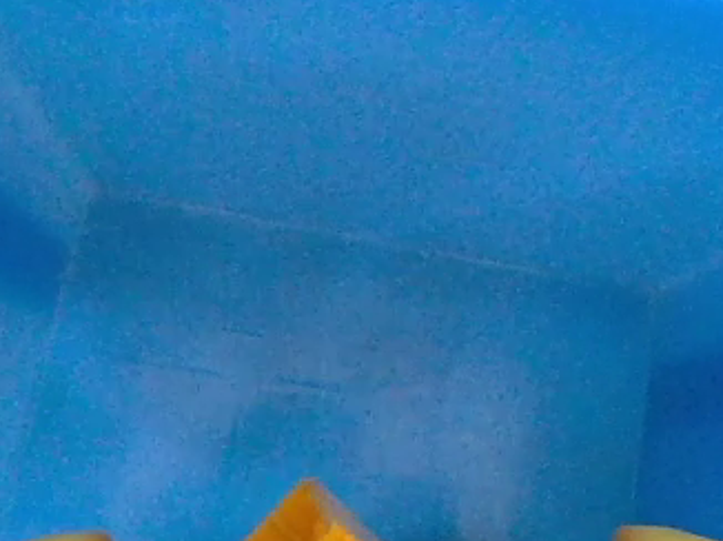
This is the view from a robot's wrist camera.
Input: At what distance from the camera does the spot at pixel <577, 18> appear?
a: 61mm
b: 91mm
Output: b: 91mm
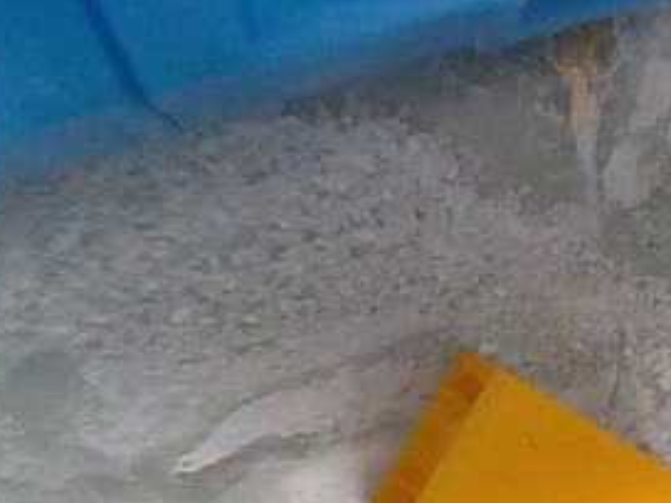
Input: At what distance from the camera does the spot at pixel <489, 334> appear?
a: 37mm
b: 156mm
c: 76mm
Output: b: 156mm
